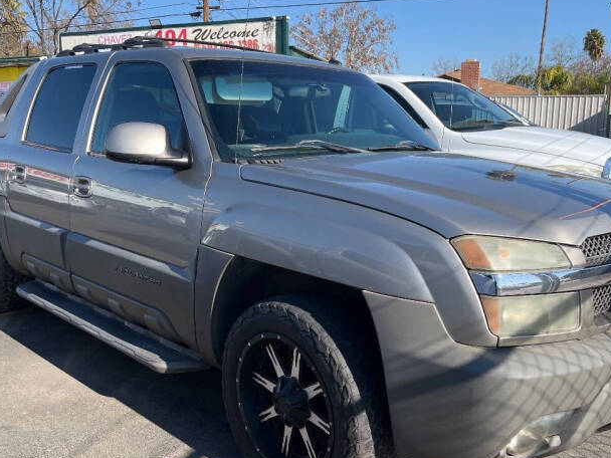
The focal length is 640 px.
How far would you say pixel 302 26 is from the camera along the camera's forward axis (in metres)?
36.5

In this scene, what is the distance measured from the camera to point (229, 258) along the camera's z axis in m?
2.78

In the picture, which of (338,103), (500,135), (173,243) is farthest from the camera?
(500,135)

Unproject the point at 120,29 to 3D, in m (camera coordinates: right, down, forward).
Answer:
(-5.68, -6.11, 19.67)

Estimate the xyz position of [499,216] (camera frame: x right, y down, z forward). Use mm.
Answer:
(714, -46, 2358)

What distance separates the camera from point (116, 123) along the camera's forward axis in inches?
146

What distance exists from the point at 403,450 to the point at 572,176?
1.67 metres

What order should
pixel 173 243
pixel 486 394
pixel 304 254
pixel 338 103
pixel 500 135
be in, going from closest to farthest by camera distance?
1. pixel 486 394
2. pixel 304 254
3. pixel 173 243
4. pixel 338 103
5. pixel 500 135

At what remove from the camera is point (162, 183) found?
3159 millimetres

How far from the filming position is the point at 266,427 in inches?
111

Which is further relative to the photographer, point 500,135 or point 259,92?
point 500,135

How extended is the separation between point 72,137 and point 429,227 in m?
2.59

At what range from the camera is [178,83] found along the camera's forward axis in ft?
10.8

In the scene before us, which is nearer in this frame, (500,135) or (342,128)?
(342,128)

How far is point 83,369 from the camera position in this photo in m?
4.15

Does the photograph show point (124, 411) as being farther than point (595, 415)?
Yes

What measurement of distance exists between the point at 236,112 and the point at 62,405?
6.36 feet

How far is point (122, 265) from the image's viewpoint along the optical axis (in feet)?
11.1

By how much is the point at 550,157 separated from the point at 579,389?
411 centimetres

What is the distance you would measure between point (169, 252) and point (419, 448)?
1495 millimetres

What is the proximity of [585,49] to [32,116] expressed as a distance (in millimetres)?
61128

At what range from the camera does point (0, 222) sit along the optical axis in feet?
15.1

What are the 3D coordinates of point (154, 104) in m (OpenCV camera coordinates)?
(-0.82, -0.67, 3.47)
